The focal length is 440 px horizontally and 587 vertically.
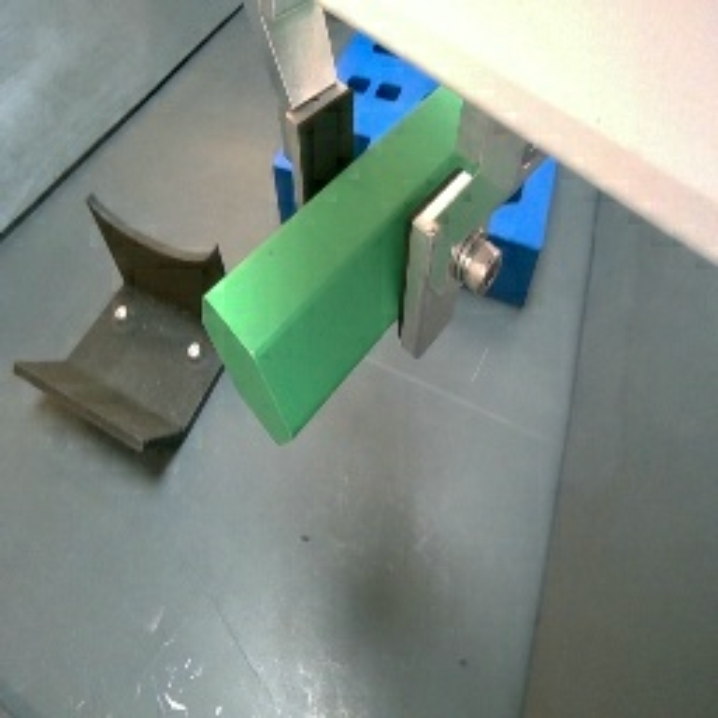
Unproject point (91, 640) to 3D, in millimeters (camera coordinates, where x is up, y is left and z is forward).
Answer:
(-126, 155, 258)

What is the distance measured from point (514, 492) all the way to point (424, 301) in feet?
0.68

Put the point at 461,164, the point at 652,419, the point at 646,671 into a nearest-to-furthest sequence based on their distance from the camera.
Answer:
the point at 461,164, the point at 646,671, the point at 652,419

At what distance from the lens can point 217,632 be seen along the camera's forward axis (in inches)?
10.16

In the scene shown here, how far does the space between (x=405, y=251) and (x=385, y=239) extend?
0.01 m

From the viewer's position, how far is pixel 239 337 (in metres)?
0.10

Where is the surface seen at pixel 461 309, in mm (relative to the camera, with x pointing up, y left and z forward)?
(31, -91, 363)

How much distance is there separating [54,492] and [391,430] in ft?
0.78

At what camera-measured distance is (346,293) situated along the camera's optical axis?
11.5 cm

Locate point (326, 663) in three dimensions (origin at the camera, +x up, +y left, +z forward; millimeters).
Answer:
(-130, 14, 248)

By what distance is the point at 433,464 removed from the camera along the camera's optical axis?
302mm

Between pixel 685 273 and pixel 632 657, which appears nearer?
pixel 632 657

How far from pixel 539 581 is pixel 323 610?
13.2cm

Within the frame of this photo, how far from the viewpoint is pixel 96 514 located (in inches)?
11.57

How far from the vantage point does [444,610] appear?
259 millimetres

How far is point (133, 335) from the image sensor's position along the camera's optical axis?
35.5 cm

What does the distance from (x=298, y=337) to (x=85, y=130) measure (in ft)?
1.65

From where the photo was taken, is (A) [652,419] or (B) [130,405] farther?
(B) [130,405]

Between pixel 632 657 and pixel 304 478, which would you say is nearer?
pixel 632 657

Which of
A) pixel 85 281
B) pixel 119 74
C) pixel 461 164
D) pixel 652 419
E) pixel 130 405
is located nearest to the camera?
pixel 461 164

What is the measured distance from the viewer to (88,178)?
18.34 inches

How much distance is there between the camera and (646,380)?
0.27 metres

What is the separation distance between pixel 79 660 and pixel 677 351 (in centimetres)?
38.4
